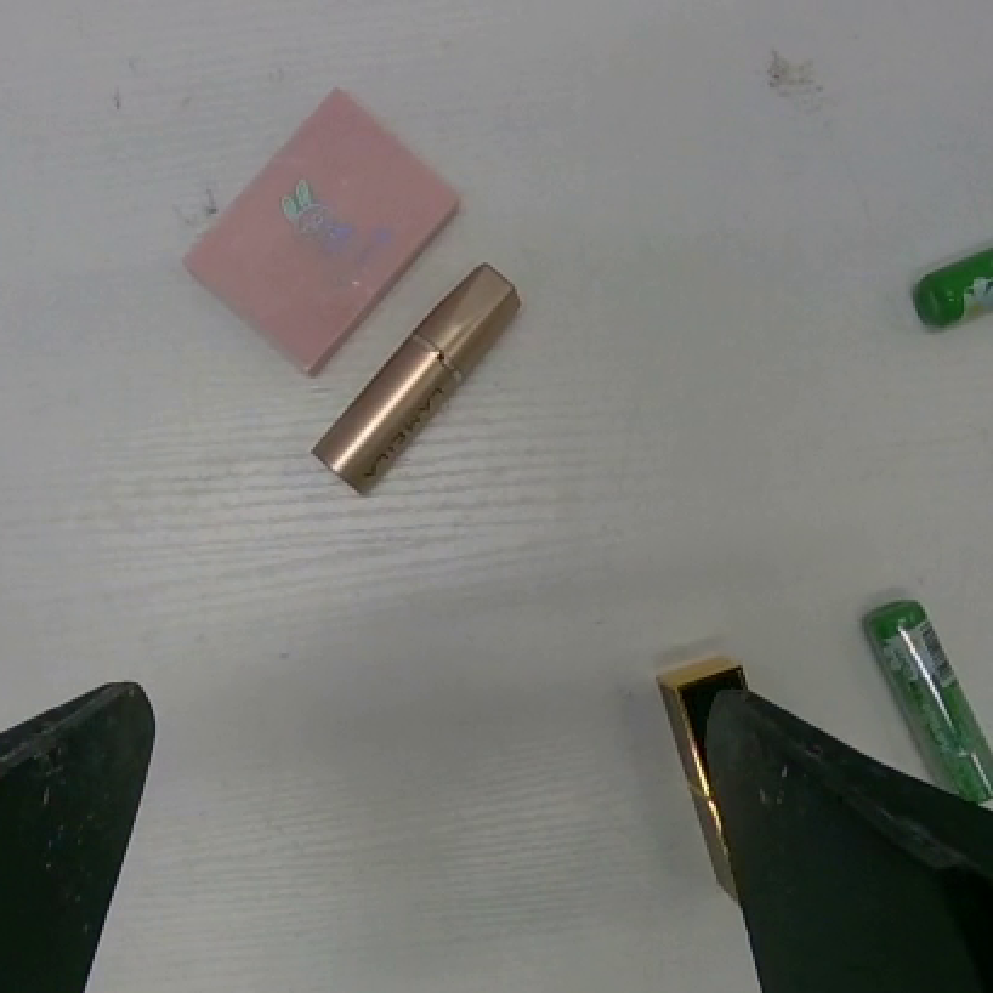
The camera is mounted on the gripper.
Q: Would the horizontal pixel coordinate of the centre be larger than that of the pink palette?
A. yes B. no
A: A.
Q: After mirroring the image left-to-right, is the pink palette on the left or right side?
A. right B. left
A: A.
